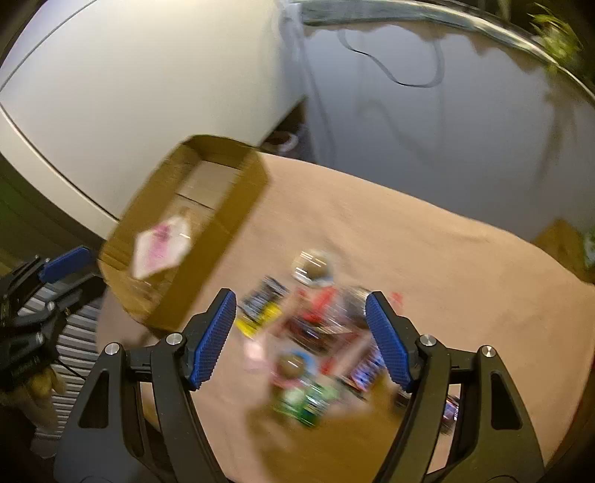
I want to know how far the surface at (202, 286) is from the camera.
26.3 cm
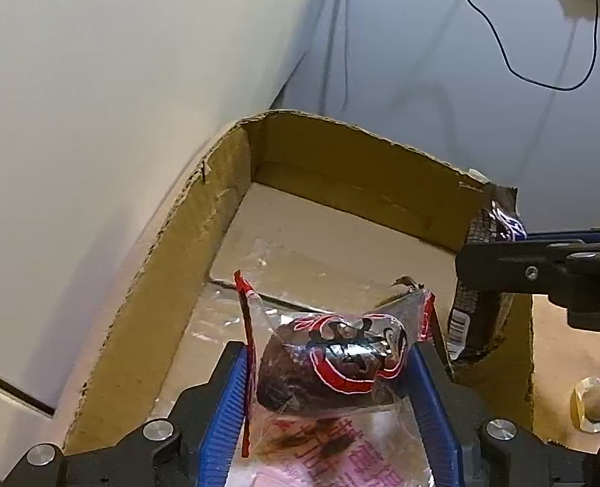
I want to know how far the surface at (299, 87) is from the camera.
69.6 cm
